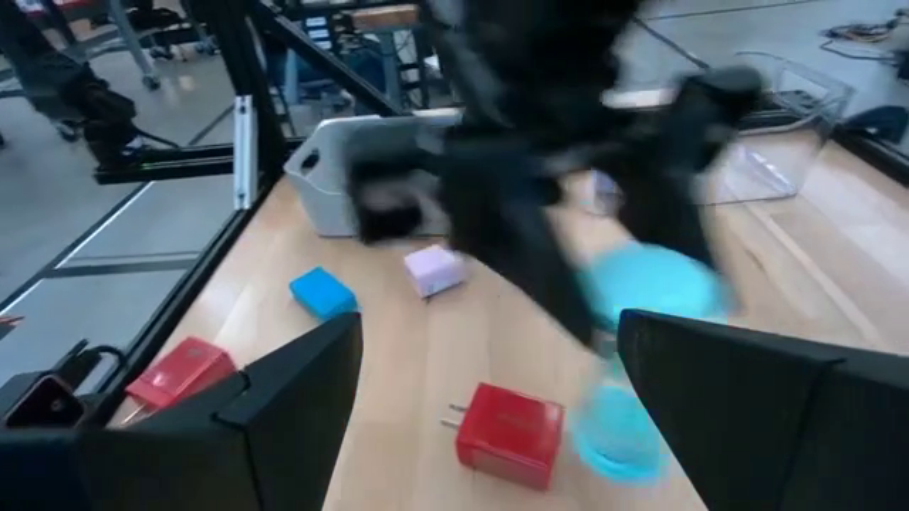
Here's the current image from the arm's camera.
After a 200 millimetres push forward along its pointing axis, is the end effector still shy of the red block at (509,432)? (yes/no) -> No.
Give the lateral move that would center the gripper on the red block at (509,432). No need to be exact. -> Right by 2 centimetres.
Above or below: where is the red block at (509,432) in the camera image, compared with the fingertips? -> Below.
